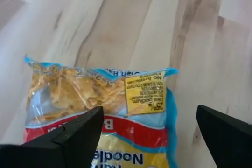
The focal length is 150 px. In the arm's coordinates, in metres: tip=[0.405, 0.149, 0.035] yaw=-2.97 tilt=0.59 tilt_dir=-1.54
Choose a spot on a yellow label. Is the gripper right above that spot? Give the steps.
Yellow label: at (145, 94)
Spot straight below the gripper: (149, 112)
Error right in the image ≈ -0.003 m
Error up in the image ≈ 0.014 m
Image right, in the arm's axes = (cos(yaw), sin(yaw)) = (cos(-2.97), sin(-2.97)) = (-0.985, -0.171)
Image up, in the arm's axes = (-sin(yaw), cos(yaw)) = (0.171, -0.985)
Move = error right · image right + error up · image up = -0.003 · (-0.985, -0.171) + 0.014 · (0.171, -0.985) = (0.005, -0.013) m
New position = tip + move = (0.405, 0.149) + (0.005, -0.013) = (0.410, 0.136) m
Length of the move = √(0.005² + (-0.013)²) = 0.014 m
Lined up (within 0.02 m)? 0.014 < 0.02, so yes
